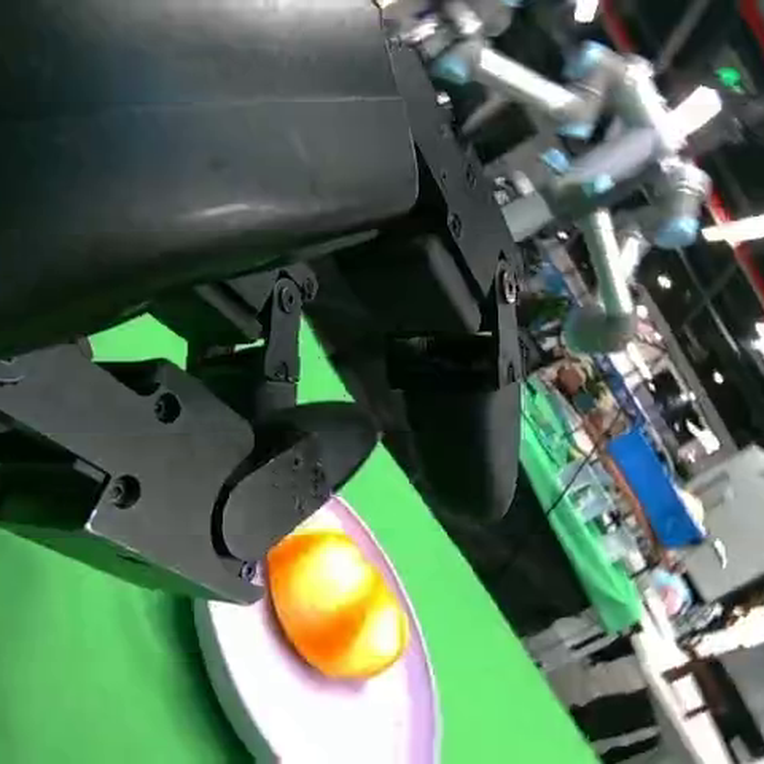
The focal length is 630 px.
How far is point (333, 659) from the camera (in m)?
0.310
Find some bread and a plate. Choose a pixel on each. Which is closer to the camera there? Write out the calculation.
Bread: at (330, 605), depth: about 31.5 cm
Plate: at (398, 725), depth: about 35.4 cm
Depths: 31.5 < 35.4
Closer to the camera: bread
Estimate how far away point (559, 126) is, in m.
1.849
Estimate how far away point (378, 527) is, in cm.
52.0
